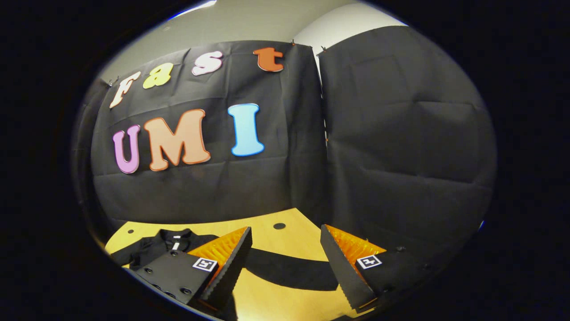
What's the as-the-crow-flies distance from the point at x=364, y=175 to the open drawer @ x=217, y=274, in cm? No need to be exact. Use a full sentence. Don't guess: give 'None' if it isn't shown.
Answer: None
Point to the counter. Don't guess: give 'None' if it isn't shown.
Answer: x=285, y=238
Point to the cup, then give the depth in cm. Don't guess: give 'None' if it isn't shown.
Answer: None
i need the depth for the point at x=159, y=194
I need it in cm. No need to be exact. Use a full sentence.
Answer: From where the picture was taken, the point at x=159, y=194 is about 56 cm away.
